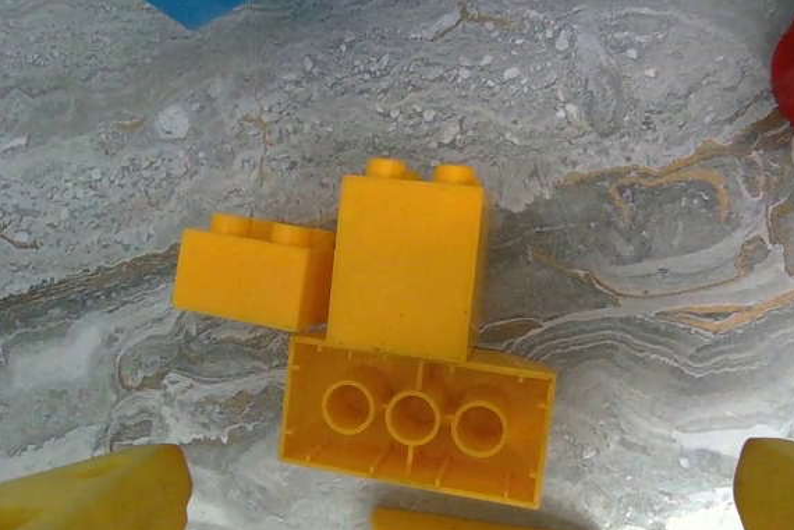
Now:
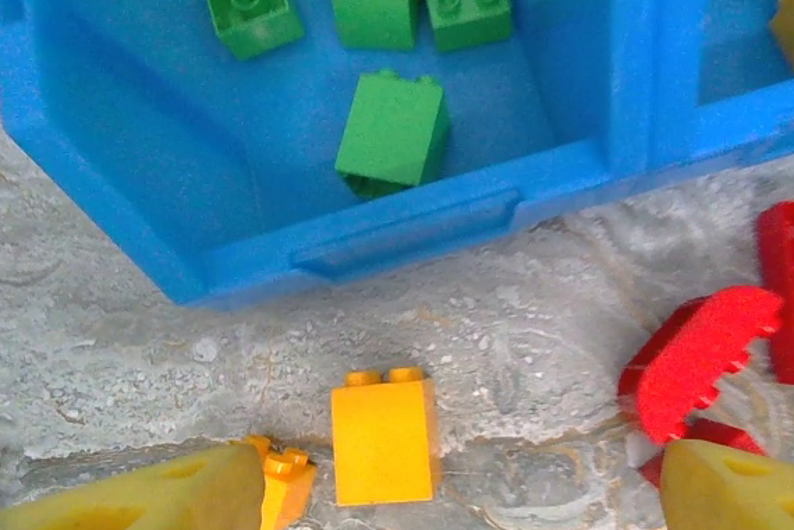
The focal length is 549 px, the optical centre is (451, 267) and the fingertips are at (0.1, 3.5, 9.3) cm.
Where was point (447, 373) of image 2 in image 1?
[515, 92]
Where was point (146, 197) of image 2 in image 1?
out of view
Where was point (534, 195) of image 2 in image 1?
out of view
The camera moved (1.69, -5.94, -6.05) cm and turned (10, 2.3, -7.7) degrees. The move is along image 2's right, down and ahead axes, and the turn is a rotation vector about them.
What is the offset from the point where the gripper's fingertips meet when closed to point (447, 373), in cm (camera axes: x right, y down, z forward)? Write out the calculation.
Same point in image 1: (515, 92)
Lens distortion: small
Corrected for the turn = (515, 92) rotated by (-10, -2.3, 7.7) degrees = (506, 201)
Disparity in y = 201 - 373 = -172 px
Pixels from centre = 201 - 267 = -66 px
Depth = (focal length * move down - pixels from centre * move ahead) / disparity = (549 * (-5.94) - (-66) * (-6.05)) / (-172) = (-3261.06 - 399.3) / (-172) = -3660.36 / (-172) = 21.3 cm
Right of the camera = (x - centre x) * depth / focal length = (447 - 451) * 21.3 / 549 = -0.2 cm
Down from the camera = (y - centre y) * depth / focal length = (373 - 267) * 21.3 / 549 = 4.1 cm
From the fingertips = (right, down, depth) - fingertips = (-0.2, 4.1, 21.3) - (0.1, 3.5, 9.3) = (-0.3, 0.6, 12.0) cm
Would the fingertips close on that exact spot? no
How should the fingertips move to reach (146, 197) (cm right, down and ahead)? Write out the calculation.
Same point in image 1: out of view, so can't triangulate
Depth by eye: about 15.0 cm
Right of the camera = (x - centre x) * depth / focal length = (146 - 451) * 15.0 / 549 = -8.3 cm
Down from the camera = (y - centre y) * depth / focal length = (197 - 267) * 15.0 / 549 = -1.9 cm
From the fingertips = (right, down, depth) - fingertips = (-8.3, -1.9, 15.0) - (0.1, 3.5, 9.3) = (-8.4, -5.4, 5.7) cm
Would the fingertips close on that exact spot? no
